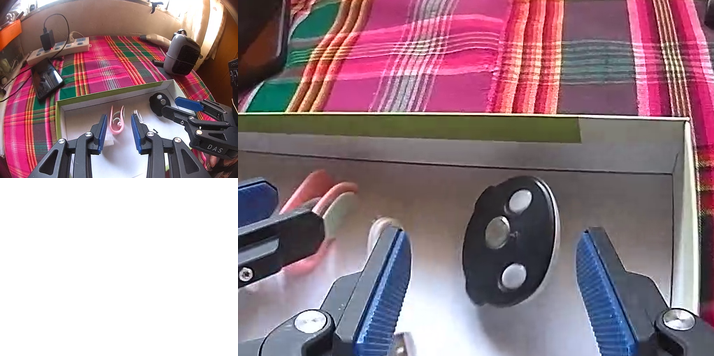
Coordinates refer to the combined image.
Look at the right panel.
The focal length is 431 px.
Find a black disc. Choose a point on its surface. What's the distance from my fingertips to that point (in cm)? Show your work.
Where the fingertips would meet: pixel (493, 248), depth: about 12.9 cm
Black disc: pixel (510, 241), depth: about 13.3 cm
Ahead = object depth - fingertip depth = 13.3 - 12.9 = 0.4 cm
Right of the fingertips: about 0.6 cm
Down from the fingertips: about -0.1 cm
Straight-line distance = sqrt(ahead^2 + right^2 + down^2) = sqrt(0.4^2 + 0.6^2 + (-0.1)^2) = 0.7 cm
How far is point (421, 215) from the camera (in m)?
0.172
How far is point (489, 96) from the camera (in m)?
0.204
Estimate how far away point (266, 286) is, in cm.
16.7
